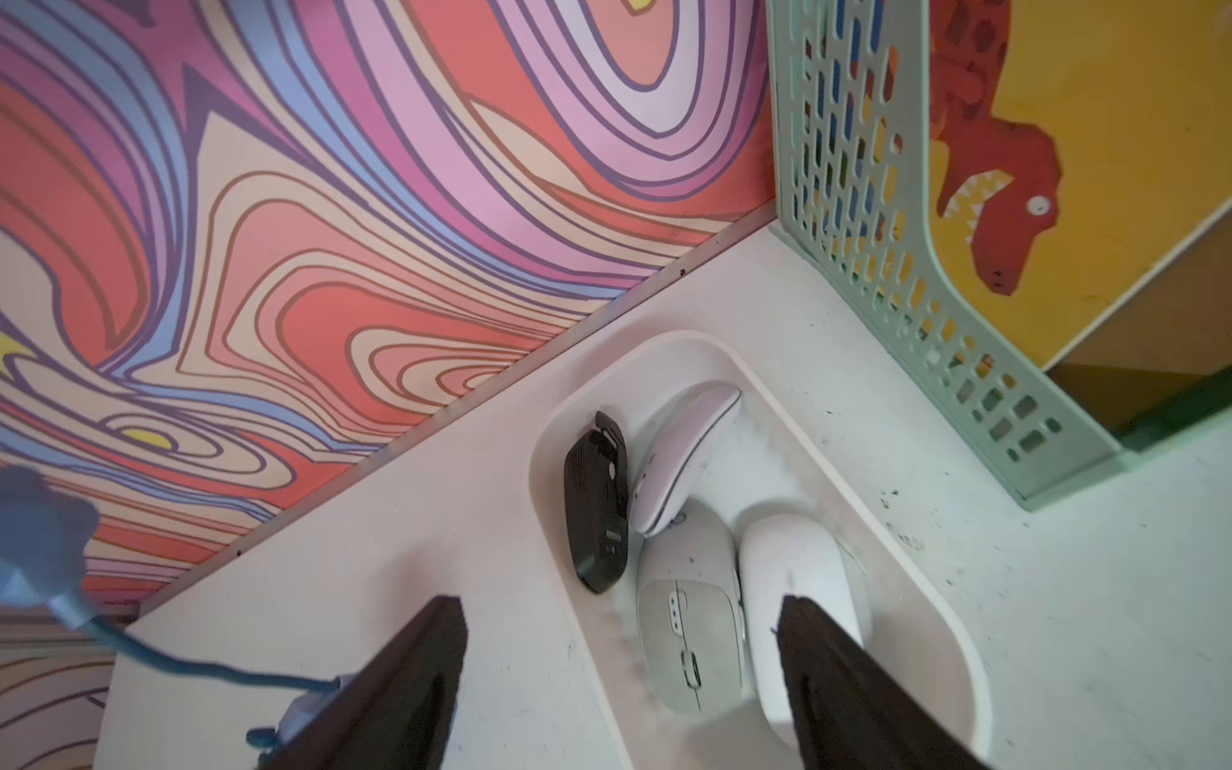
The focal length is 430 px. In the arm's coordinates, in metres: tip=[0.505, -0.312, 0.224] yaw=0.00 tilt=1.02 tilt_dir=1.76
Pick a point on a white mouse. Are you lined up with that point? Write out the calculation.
White mouse: at (690, 618)
Spot straight below the gripper: (715, 636)
Offset right in the image ≈ -0.012 m
Offset up in the image ≈ 0.008 m
Image right, in the arm's axes = (cos(yaw), sin(yaw)) = (cos(0.00), sin(0.00)) = (1.000, 0.000)
Image up, in the arm's axes = (-sin(yaw), cos(yaw)) = (0.000, 1.000)
Move = offset right × image right + offset up × image up = -0.012 × (1.000, 0.000) + 0.008 × (0.000, 1.000) = (-0.012, 0.008) m
New position = tip + move = (0.505, -0.312) + (-0.012, 0.008) = (0.493, -0.304) m
Length of the move = √((-0.012)² + 0.008²) = 0.014 m
Lined up (within 0.02 m)? 0.014 < 0.02, so yes
